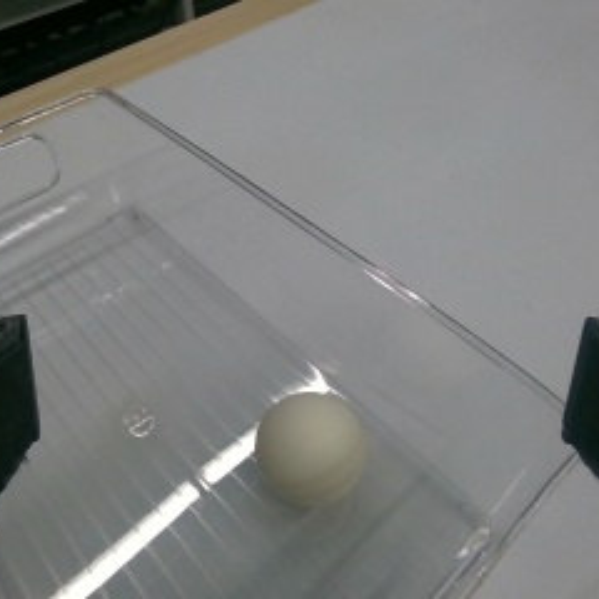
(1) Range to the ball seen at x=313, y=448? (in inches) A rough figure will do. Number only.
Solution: 8
